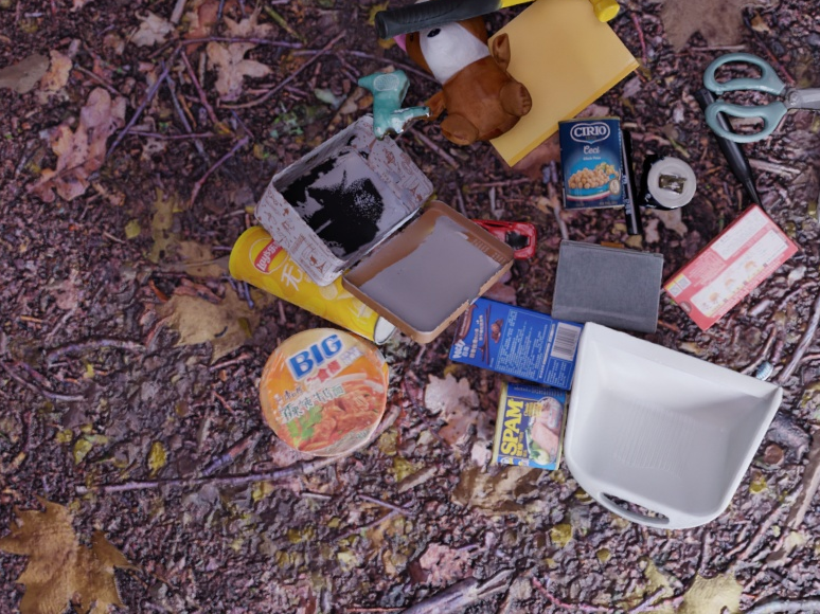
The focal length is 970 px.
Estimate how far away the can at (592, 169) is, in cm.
118.0
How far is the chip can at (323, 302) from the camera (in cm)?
117.9
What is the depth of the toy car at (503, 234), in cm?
121.1
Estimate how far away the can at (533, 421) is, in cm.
120.2
